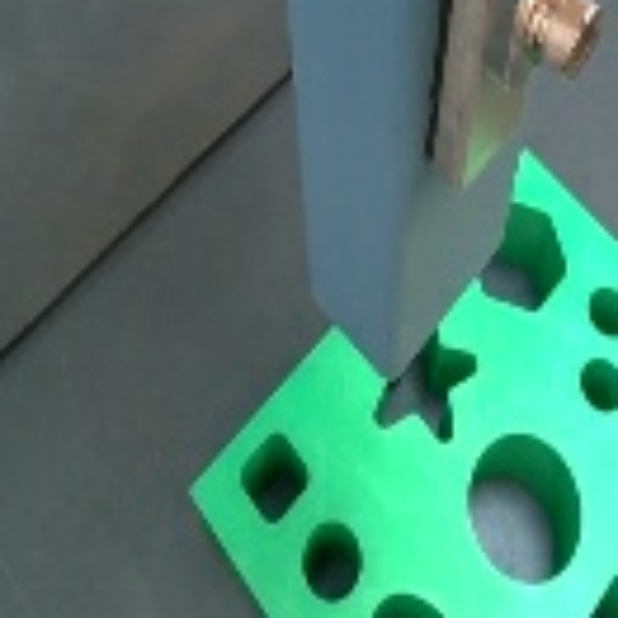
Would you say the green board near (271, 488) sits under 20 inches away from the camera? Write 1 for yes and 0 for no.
1
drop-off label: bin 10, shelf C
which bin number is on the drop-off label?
bin 10
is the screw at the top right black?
No, it's copper-coloured.
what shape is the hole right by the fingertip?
It's star-shaped, partly hidden by the finger.
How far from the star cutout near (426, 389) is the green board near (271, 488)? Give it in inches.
It's about 3.8 inches.
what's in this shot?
A blue-grey gripper finger with a metal plate and a copper-coloured screw hangs over a green board with variously shaped holes, on a dark grey surface.
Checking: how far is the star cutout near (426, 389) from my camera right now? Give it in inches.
About 16.5 inches.
